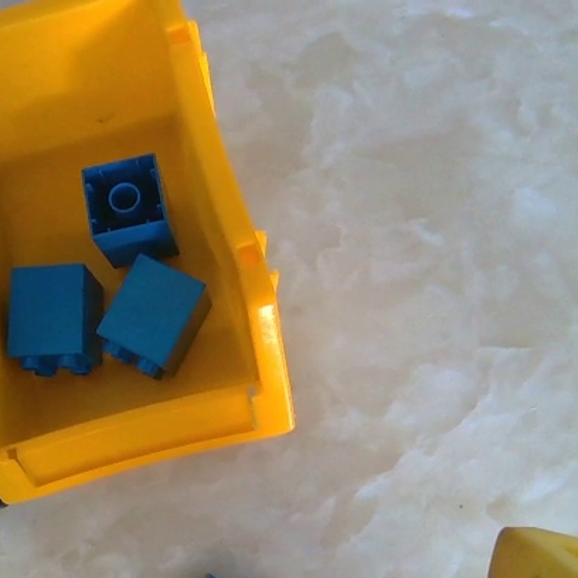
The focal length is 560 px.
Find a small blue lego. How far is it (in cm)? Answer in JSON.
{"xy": [123, 191], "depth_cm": 23.0}
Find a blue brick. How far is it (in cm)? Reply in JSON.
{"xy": [155, 315], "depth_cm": 22.6}
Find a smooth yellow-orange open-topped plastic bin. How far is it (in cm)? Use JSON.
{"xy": [2, 102], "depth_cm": 24.2}
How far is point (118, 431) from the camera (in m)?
0.21
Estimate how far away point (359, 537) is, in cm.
23.5
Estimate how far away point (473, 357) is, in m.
0.24
